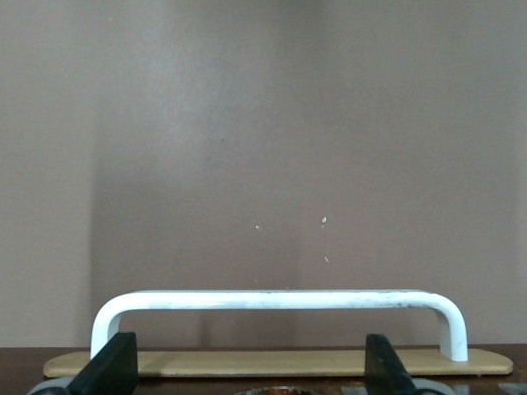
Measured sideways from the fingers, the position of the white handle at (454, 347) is 9.2 cm right.
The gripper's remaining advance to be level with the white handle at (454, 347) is 1.1 cm.
